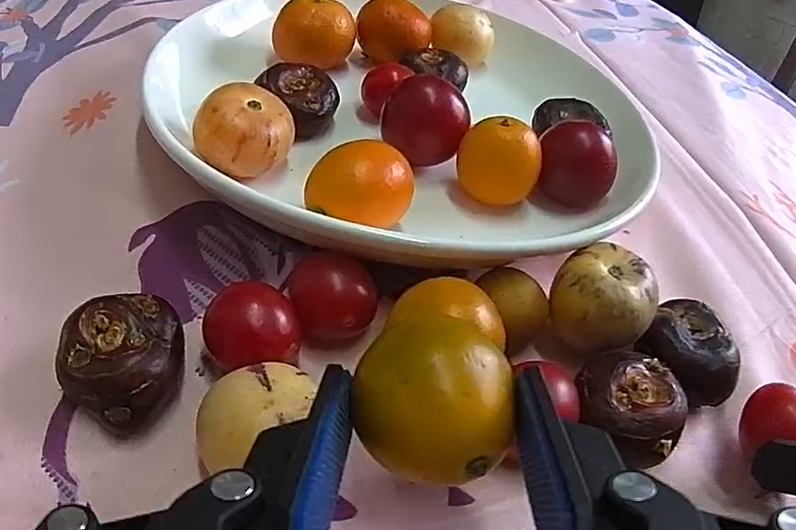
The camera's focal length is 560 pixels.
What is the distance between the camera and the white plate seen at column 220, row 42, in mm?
278

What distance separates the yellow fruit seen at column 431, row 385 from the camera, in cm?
10.8

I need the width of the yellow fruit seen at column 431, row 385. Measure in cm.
3.4

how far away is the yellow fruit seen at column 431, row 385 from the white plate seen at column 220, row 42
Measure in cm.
24.9

